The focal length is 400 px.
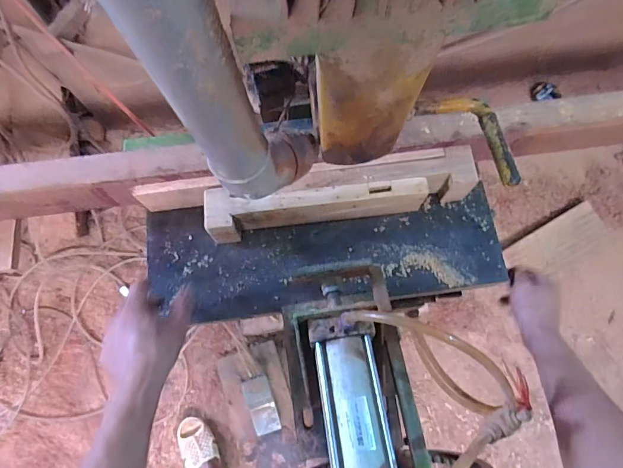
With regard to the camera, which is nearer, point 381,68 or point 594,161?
point 381,68

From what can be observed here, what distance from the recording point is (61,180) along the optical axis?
0.555m

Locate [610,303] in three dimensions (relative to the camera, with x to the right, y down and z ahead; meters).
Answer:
(0.929, 0.217, 1.257)

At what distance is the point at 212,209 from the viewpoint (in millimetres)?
554

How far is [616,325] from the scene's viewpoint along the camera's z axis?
1247 millimetres

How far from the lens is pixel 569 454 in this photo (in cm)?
41.7

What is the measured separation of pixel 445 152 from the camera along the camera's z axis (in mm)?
569

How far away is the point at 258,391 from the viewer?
1147mm

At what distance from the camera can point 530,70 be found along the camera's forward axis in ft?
4.548

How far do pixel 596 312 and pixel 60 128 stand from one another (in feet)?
5.613

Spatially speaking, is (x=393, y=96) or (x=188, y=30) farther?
(x=393, y=96)

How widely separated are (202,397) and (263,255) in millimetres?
817

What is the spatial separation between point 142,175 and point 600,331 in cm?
136.9

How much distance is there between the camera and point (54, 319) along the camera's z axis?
126.5 centimetres

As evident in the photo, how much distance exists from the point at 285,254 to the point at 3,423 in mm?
1179

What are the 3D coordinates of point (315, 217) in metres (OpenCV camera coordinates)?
(0.007, -0.024, 0.596)

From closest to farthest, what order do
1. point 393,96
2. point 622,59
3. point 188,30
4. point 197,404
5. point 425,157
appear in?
point 188,30 → point 393,96 → point 425,157 → point 197,404 → point 622,59

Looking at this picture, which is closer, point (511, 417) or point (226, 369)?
point (511, 417)

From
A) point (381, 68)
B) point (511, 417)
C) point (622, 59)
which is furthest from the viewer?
point (622, 59)

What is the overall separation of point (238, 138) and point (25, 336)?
1.332m

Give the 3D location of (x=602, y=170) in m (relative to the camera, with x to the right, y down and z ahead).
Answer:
(1.001, -0.219, 1.390)

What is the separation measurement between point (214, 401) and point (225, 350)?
150 mm

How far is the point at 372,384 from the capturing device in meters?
0.437
